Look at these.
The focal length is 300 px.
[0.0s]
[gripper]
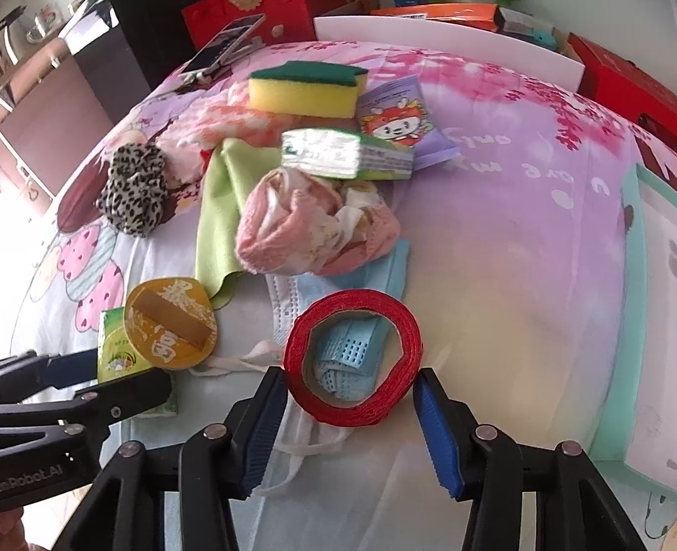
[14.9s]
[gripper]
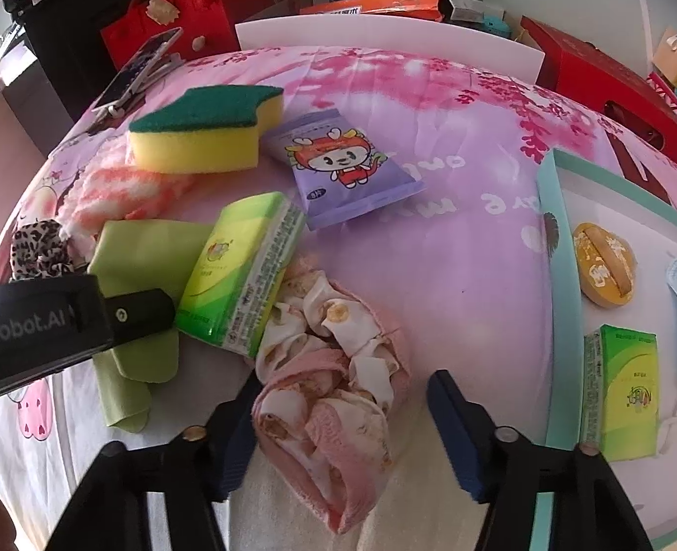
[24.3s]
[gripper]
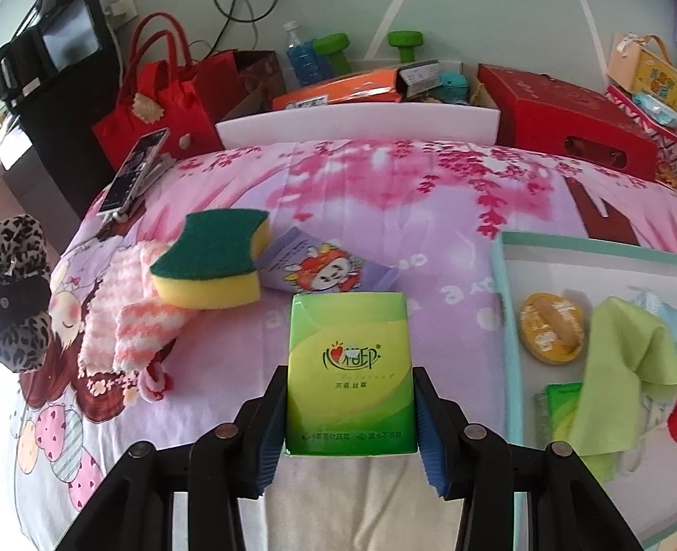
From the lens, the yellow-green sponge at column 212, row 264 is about 0.18 meters away.
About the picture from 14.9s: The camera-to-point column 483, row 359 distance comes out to 0.12 meters.
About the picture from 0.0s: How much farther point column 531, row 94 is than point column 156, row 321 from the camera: 0.11 meters.
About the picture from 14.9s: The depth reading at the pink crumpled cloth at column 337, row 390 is 0.09 meters.
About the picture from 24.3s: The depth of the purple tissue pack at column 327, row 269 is 0.21 meters.
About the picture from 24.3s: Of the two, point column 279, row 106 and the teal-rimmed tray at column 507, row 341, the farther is point column 279, row 106.
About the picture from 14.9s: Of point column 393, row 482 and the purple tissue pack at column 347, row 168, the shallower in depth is point column 393, row 482.
